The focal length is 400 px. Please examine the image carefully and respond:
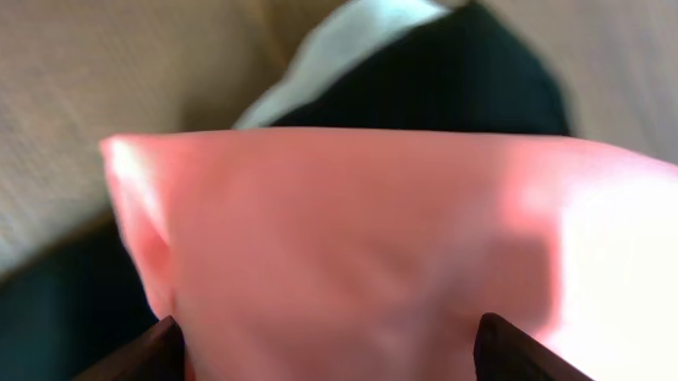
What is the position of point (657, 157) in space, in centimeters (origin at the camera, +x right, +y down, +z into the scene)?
(24.4, -2.5, 30.7)

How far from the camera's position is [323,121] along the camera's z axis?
0.14 meters

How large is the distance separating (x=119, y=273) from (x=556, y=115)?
0.566 feet

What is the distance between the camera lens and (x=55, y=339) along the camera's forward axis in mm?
130

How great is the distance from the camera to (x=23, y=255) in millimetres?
131

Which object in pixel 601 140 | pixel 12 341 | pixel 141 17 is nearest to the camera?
pixel 12 341

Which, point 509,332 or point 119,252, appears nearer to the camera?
point 509,332

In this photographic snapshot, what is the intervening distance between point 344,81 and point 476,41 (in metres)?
0.05

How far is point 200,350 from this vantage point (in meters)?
0.09

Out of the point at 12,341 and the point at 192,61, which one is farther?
the point at 192,61

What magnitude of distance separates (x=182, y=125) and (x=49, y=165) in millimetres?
48

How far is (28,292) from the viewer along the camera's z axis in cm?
12.8

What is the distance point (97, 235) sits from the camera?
0.14m

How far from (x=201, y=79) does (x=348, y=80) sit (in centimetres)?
6.1

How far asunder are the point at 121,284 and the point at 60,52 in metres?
0.09

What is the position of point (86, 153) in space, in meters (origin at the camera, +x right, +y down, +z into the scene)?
(-0.091, -0.013, 0.141)

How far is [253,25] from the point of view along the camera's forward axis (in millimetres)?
170

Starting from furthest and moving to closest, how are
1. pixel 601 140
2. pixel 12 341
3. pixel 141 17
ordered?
pixel 601 140
pixel 141 17
pixel 12 341

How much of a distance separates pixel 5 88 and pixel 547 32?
0.928ft

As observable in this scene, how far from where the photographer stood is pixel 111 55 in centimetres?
14.5

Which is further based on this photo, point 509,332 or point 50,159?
point 50,159

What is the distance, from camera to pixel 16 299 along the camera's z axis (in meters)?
0.13

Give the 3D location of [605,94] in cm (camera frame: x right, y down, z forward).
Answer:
(18.6, -6.7, 28.0)
